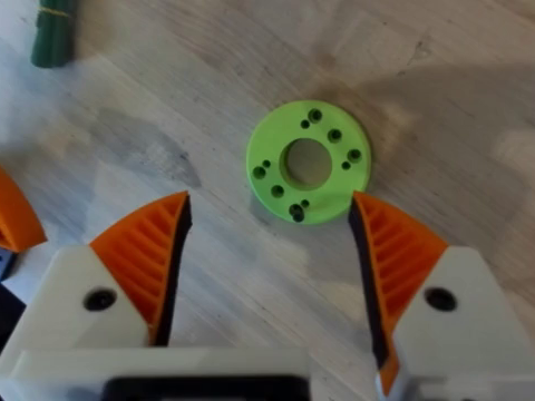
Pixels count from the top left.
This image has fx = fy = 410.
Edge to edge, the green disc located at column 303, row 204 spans 87mm.
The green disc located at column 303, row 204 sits 300mm from the camera.
